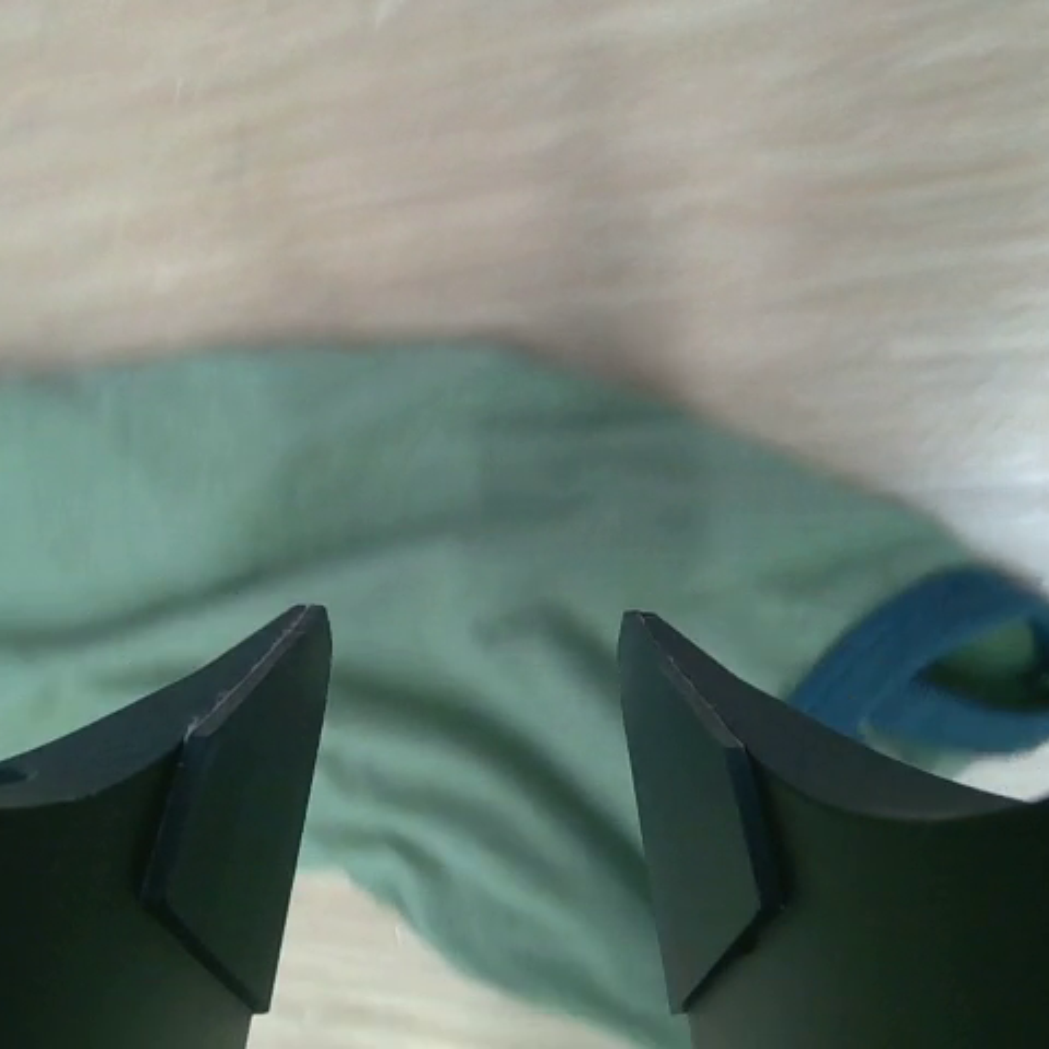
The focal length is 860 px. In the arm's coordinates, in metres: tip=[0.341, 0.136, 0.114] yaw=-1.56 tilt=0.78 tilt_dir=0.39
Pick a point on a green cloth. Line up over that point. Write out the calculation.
Green cloth: at (16, 556)
Spot straight below the gripper: (593, 533)
Error right in the image ≈ -0.214 m
Error up in the image ≈ -0.024 m
Image right, in the arm's axes = (cos(yaw), sin(yaw)) = (cos(-1.56), sin(-1.56)) = (0.011, -1.000)
Image up, in the arm's axes = (-sin(yaw), cos(yaw)) = (1.000, 0.011)
Move = error right * image right + error up * image up = -0.214 * (0.011, -1.000) + (-0.024) * (1.000, 0.011) = (-0.026, 0.214) m
Target = tip + move = (0.341, 0.136) + (-0.026, 0.214) = (0.315, 0.350) m
Length of the move = sqrt((-0.026)^2 + 0.214^2) = 0.216 m
Lined up before moving (within 0.02 m)? 0.216 >= 0.02, so no
